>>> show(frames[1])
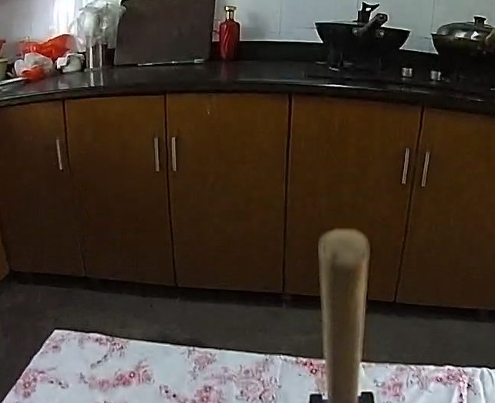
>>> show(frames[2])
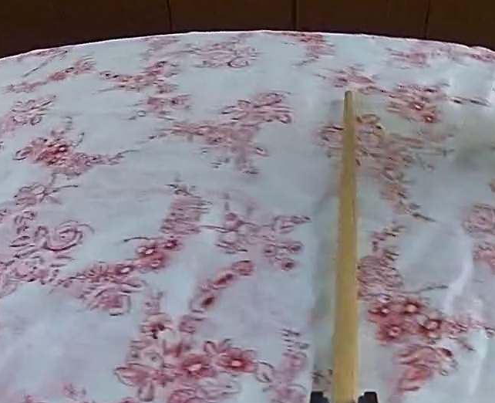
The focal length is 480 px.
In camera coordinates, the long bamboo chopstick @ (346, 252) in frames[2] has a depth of 0.16 m.
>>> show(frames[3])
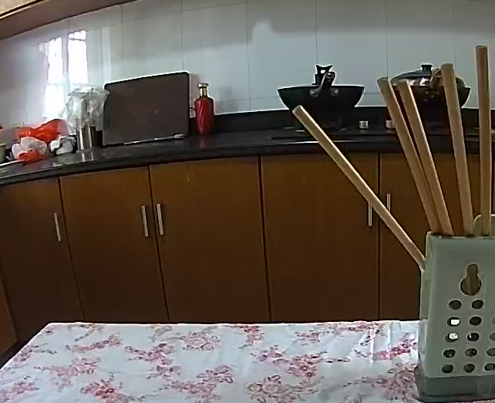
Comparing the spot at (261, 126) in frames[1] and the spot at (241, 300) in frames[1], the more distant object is the spot at (241, 300) in frames[1].
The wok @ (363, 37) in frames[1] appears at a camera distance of 1.37 m.
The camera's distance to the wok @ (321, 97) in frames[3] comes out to 1.58 m.
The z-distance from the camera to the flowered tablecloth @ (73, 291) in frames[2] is 0.16 m.
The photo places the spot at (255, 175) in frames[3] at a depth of 1.53 m.
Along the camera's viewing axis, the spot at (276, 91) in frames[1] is 1.34 m out.
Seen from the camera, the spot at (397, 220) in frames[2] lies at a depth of 0.17 m.
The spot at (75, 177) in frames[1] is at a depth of 1.57 m.
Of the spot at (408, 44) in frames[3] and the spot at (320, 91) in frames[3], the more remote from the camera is the spot at (408, 44) in frames[3].
